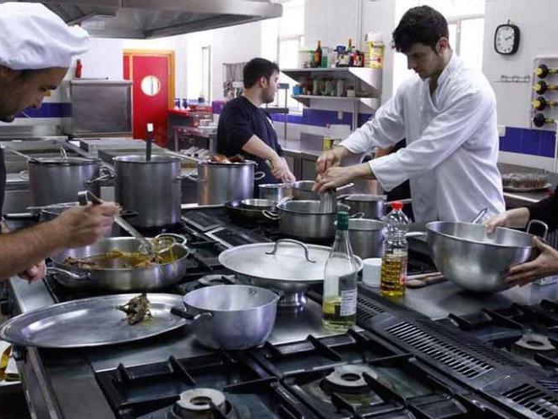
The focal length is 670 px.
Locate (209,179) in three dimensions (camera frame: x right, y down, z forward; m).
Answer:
(-0.32, -0.13, 3.04)

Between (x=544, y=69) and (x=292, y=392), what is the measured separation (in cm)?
399

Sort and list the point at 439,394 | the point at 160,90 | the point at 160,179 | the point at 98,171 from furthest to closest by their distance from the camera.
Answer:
the point at 160,90 → the point at 98,171 → the point at 160,179 → the point at 439,394

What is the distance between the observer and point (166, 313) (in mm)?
1619

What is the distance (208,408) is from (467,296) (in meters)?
0.95

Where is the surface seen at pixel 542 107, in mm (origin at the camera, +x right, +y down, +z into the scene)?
(1833, -712, 4602)

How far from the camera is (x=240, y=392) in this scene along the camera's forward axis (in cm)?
123

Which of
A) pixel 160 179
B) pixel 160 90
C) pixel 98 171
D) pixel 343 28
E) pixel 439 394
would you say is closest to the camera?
pixel 439 394

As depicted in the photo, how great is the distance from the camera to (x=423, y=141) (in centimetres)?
256

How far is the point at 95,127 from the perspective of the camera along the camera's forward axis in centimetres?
743

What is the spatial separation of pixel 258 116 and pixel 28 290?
2.38m

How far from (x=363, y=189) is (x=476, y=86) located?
2.27 m

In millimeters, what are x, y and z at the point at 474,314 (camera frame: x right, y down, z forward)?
(487, 261, 1651)

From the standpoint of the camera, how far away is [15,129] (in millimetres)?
6968

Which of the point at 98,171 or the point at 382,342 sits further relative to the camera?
the point at 98,171

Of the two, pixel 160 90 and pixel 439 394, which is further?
pixel 160 90

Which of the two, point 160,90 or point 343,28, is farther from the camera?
point 160,90

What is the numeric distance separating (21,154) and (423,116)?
281cm

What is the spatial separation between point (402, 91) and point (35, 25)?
1.86m

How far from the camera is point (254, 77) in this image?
13.3ft

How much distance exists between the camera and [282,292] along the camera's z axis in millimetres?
1679

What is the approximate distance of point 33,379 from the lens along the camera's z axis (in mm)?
1483

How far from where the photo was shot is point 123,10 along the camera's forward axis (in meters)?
3.49
